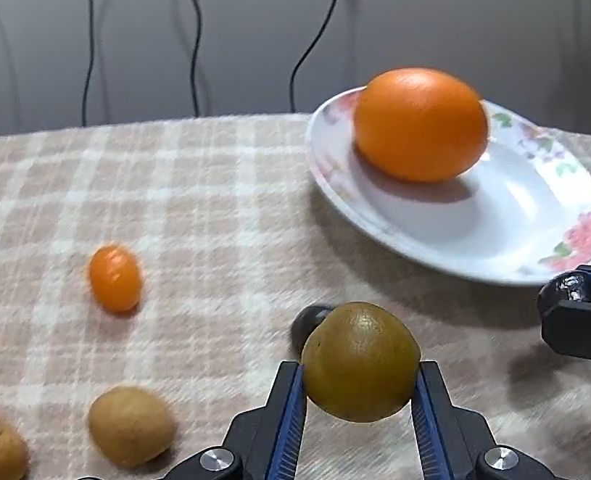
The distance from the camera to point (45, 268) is 7.6 inches.
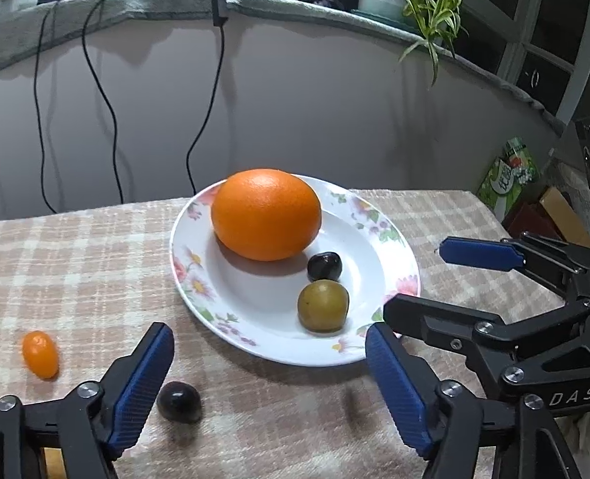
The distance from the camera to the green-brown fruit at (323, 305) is 7.1 inches.
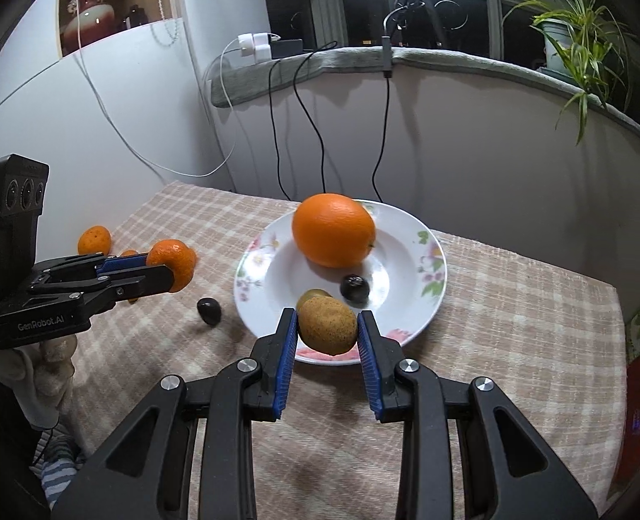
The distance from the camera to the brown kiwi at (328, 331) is 4.2 inches.
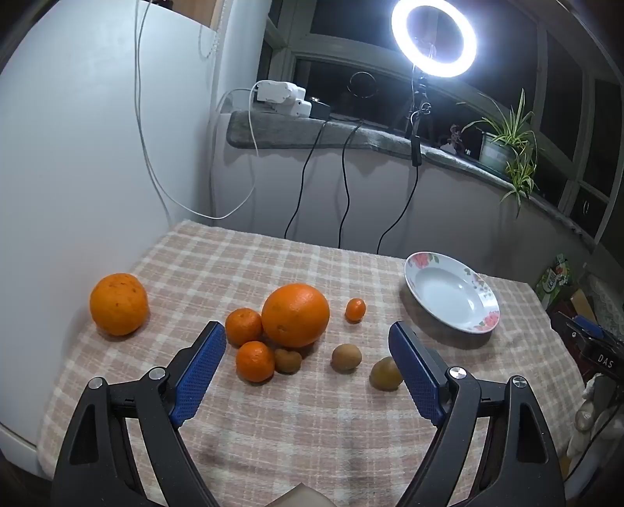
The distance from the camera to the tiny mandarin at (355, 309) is 10.7 inches.
